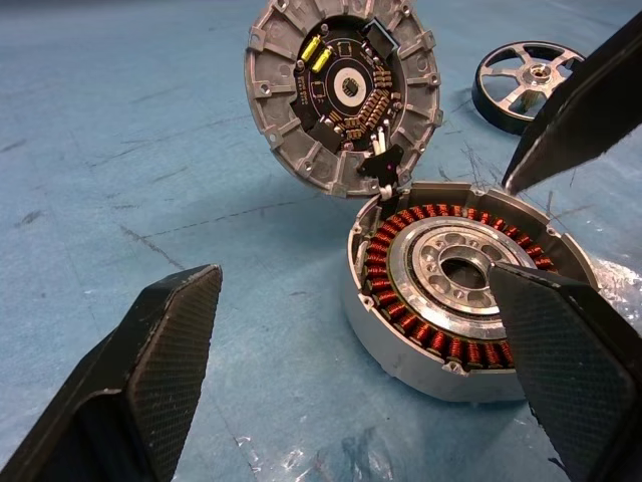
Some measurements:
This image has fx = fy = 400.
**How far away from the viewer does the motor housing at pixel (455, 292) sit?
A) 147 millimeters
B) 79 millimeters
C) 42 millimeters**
A

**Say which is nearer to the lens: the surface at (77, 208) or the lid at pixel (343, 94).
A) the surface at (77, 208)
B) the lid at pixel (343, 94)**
B

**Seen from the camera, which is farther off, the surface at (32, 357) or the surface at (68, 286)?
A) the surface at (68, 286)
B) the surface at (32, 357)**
A

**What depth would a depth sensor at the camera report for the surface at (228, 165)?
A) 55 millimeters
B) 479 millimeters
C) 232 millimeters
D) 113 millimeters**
C

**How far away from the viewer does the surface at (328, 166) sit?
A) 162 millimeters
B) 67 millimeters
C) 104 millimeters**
A

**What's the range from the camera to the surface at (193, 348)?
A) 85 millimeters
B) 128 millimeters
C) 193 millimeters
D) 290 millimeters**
A

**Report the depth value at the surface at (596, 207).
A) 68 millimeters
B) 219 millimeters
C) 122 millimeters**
B

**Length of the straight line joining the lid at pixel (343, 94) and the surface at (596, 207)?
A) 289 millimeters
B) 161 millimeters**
B

